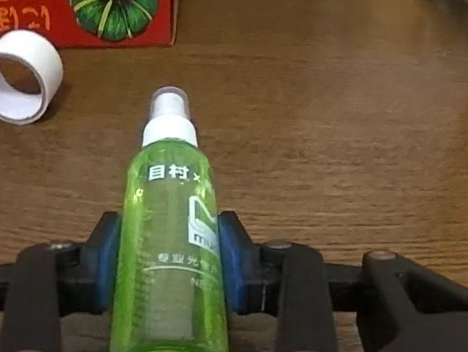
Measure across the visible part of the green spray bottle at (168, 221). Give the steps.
Physical size ≈ 2.7 cm
Edges: (121, 221), (217, 221)
Size in pixels = 217 − 121 = 96 px
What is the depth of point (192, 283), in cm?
11.0
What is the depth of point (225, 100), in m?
0.269
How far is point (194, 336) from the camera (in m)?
0.098
